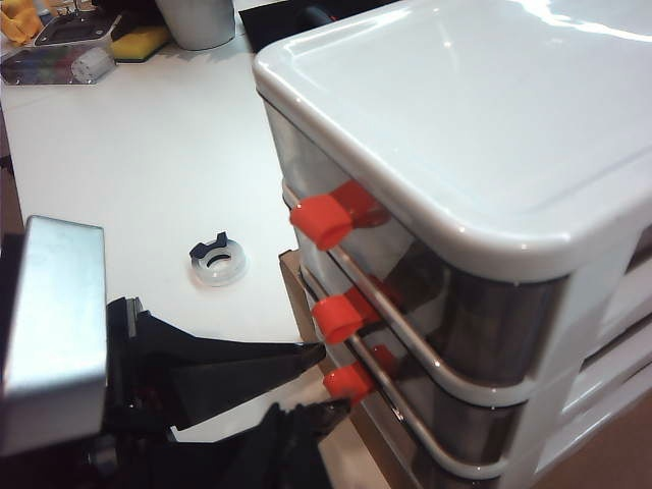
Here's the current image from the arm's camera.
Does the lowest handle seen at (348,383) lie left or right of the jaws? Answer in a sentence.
For the lowest handle seen at (348,383), it's right.

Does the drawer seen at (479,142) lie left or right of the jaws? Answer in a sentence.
For the drawer seen at (479,142), it's right.

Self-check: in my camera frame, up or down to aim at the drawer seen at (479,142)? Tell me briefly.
Up.

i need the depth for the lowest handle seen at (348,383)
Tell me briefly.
Close to 19.8 centimetres.

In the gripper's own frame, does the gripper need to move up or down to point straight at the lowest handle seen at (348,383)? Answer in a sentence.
It's down.

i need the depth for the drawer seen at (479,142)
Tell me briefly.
10.5 centimetres.

